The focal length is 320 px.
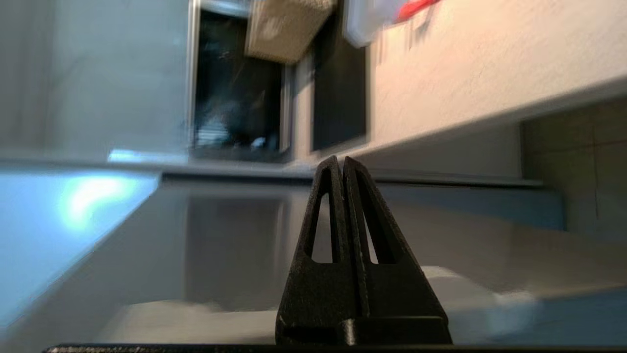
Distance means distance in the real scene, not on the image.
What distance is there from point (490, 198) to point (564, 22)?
2.451ft

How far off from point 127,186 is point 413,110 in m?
0.504

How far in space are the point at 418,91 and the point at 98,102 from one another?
1.314 meters

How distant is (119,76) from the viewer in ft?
4.288

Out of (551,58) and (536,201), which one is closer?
(551,58)

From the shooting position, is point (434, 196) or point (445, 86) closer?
point (445, 86)

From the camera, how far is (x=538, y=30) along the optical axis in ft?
0.955

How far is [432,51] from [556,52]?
0.168m

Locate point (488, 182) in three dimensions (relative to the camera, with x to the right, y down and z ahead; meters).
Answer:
(0.535, 0.017, 0.964)

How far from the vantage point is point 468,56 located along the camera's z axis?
366 millimetres

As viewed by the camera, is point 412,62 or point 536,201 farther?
point 536,201

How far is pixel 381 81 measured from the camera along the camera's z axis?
20.88 inches

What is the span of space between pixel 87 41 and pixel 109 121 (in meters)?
0.326

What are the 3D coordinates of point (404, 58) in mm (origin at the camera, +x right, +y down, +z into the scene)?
(138, -179, 479)

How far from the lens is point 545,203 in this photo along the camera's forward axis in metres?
0.996

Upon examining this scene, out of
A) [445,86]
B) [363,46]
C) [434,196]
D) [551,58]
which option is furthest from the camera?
[434,196]

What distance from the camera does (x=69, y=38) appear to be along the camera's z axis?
124.2cm

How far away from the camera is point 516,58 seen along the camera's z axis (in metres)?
0.310

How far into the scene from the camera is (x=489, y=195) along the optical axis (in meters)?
0.935

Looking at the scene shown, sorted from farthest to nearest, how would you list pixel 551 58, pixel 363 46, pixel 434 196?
pixel 434 196 → pixel 363 46 → pixel 551 58

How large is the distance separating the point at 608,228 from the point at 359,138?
2.774ft

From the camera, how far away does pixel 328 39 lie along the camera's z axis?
75.0 centimetres

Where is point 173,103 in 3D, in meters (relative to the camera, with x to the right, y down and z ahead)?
(-0.609, -0.317, 1.381)
